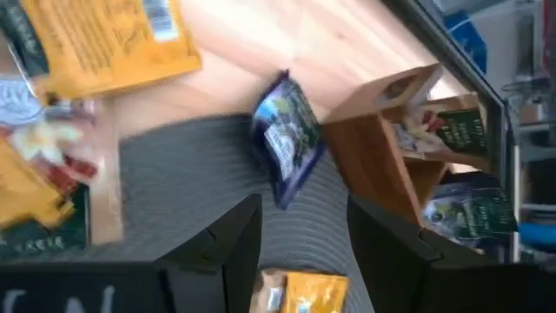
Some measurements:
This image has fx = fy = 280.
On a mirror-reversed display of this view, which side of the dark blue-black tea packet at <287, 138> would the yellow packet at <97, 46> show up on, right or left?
right

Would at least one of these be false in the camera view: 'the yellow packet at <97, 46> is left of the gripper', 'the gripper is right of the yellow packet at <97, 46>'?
no

